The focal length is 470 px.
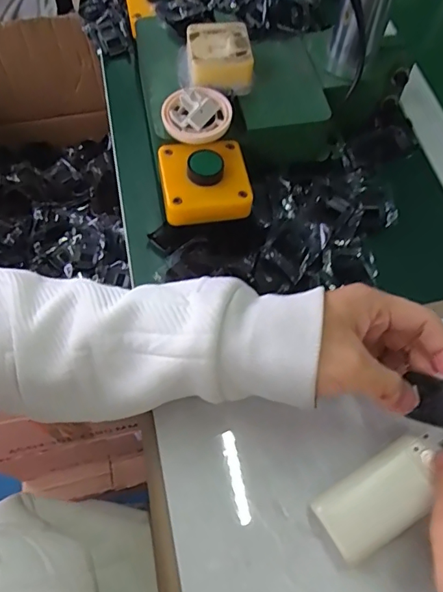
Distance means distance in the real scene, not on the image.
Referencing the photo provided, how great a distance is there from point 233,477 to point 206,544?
0.044m

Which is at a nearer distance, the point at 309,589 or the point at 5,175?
the point at 309,589

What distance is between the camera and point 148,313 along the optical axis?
10.83 inches

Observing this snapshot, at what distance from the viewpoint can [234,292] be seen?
28.1 cm

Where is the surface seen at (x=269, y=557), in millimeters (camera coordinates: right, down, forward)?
(30, 164, 296)

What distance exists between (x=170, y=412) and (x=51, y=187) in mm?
470

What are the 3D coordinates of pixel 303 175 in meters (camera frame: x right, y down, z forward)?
(0.072, -0.106, 0.419)

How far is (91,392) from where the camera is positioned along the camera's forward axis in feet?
0.945

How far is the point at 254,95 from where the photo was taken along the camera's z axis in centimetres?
41.1

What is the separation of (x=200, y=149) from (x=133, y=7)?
0.661ft

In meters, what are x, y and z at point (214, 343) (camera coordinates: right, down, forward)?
(-0.004, 0.026, 0.257)

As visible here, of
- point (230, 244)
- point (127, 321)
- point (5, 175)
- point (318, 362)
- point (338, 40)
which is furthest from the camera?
point (5, 175)

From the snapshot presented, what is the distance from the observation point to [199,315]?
0.264m

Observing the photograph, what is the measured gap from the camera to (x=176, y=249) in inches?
15.36

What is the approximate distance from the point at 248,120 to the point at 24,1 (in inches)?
21.05

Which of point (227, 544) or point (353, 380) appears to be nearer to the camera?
point (353, 380)

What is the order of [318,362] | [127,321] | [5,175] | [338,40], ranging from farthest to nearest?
[5,175] → [338,40] → [127,321] → [318,362]

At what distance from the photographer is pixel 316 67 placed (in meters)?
0.431

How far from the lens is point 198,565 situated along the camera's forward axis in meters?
0.296

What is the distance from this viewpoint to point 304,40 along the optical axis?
44.7 cm

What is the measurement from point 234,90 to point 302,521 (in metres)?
0.341

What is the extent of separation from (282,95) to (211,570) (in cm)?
36.8

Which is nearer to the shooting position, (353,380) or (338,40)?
(353,380)
